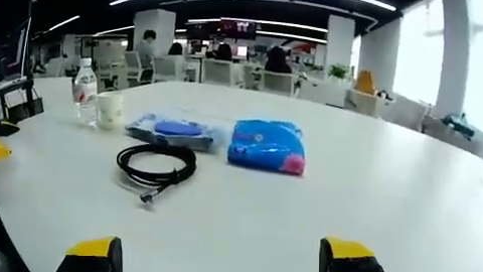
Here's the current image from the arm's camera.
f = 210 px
Which of the two, the blue tissue pack at 265,145 or the paper cup, is further from the camera? The paper cup
distance camera the plastic bottle
Round it. 45 cm
how long the blue tissue pack at 265,145 in real life
Round it. 13 cm
